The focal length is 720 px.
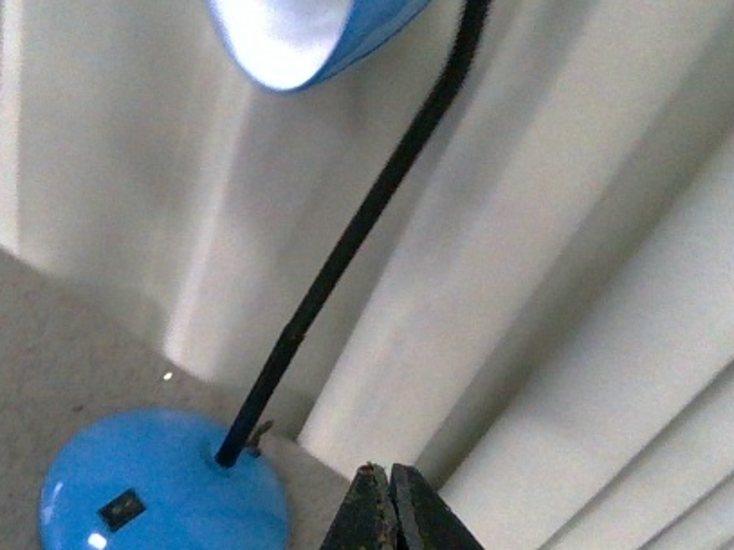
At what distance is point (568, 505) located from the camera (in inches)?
15.92

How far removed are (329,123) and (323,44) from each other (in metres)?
0.188

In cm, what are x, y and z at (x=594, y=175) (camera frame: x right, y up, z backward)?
(10.1, 4.4, -33.3)

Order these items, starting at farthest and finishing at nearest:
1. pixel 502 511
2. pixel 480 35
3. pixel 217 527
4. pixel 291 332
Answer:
pixel 502 511
pixel 217 527
pixel 291 332
pixel 480 35

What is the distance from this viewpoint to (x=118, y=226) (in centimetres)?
52.1

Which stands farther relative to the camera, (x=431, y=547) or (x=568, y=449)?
(x=568, y=449)

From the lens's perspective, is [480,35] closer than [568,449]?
Yes

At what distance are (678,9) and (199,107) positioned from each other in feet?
0.933

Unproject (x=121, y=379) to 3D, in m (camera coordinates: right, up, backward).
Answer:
(-0.166, -0.071, -0.471)

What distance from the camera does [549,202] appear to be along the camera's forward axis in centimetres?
34.0

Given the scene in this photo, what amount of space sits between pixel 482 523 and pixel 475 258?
18.6 cm

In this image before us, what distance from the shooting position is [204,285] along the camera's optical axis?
44.9 centimetres

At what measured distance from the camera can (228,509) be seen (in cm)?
39.3

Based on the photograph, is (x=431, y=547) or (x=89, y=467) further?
(x=89, y=467)

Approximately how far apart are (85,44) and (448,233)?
0.246 metres

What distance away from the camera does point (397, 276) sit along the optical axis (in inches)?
15.81

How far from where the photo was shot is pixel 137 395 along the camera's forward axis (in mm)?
466

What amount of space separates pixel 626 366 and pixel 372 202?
15.1 cm

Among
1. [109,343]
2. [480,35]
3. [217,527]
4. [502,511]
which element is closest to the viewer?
[480,35]

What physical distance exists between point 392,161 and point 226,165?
0.433 ft

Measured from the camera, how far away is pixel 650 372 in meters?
0.346

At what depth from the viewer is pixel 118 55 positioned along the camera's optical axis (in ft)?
1.430

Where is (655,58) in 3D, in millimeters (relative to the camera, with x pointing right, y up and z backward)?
(114, 86, -301)
